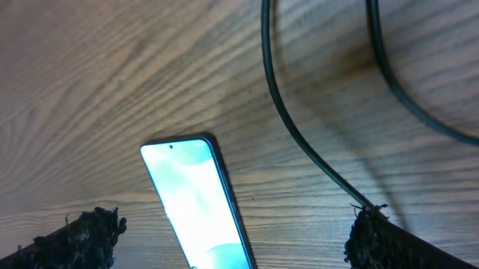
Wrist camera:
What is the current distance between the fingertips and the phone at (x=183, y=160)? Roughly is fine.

4 inches

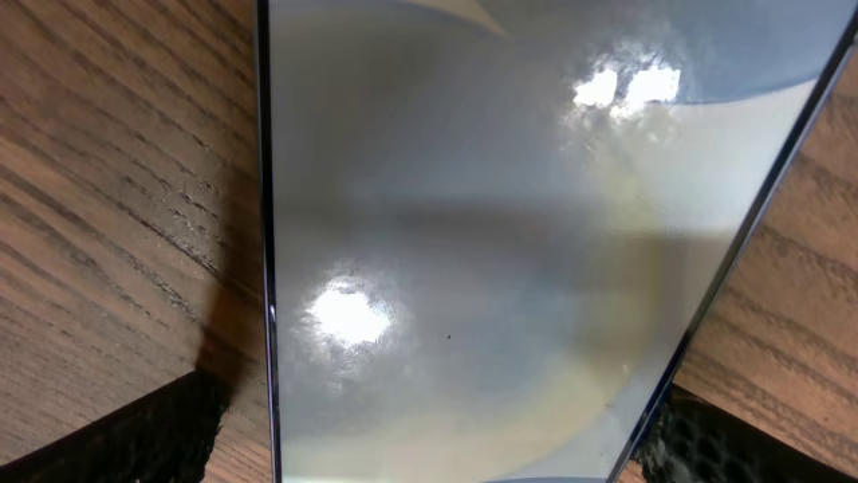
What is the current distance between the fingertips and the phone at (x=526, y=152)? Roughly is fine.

2 inches

